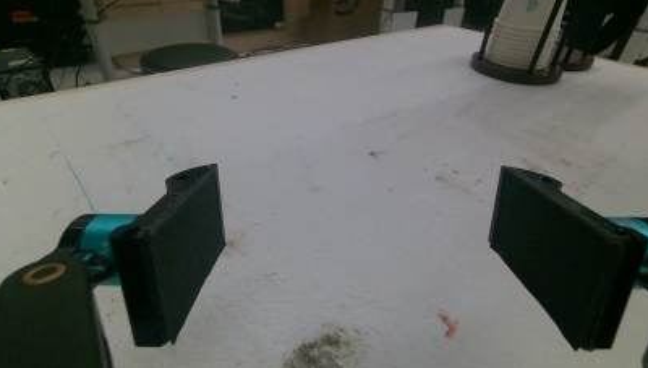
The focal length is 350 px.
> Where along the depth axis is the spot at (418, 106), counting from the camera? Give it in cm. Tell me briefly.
The spot at (418, 106) is at a depth of 33.6 centimetres.
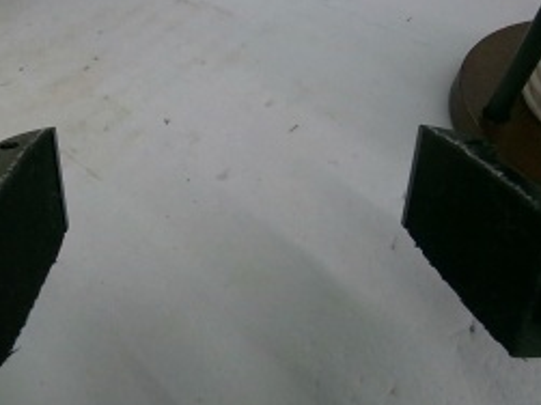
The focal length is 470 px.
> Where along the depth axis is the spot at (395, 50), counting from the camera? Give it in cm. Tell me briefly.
The spot at (395, 50) is at a depth of 19.7 centimetres.
